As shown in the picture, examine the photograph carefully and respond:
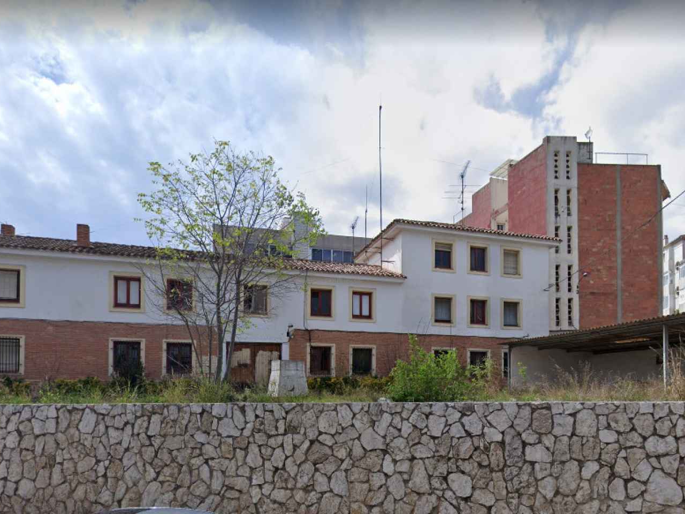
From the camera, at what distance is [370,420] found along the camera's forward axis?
8.16 metres

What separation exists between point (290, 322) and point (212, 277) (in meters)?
7.60

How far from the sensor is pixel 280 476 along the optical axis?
27.1 ft

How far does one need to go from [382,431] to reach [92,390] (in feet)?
27.1

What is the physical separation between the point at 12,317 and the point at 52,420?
1470cm

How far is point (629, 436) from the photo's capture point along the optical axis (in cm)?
736

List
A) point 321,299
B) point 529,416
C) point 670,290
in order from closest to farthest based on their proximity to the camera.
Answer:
point 529,416 → point 321,299 → point 670,290

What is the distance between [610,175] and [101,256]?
3011 centimetres

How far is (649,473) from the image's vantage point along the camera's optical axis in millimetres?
7212

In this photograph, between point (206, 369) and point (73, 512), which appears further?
point (206, 369)

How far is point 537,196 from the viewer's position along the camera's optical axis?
36.7 meters

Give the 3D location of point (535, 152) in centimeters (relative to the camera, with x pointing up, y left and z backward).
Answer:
(681, -1262, -3759)

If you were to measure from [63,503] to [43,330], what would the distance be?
14962mm

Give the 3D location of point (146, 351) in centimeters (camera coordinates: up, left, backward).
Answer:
(-383, 794, -2313)

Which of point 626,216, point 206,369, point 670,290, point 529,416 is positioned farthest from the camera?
point 670,290

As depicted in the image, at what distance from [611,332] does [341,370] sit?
1225 cm

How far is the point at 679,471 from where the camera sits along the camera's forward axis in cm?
712

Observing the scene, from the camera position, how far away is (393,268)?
28322 millimetres

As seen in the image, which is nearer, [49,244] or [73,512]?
[73,512]

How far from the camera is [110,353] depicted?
74.4 ft

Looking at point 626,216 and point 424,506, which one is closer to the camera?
point 424,506

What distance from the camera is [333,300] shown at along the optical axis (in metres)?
25.9

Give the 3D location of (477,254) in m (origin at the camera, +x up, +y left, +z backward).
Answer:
(0.15, -6.77, -28.88)
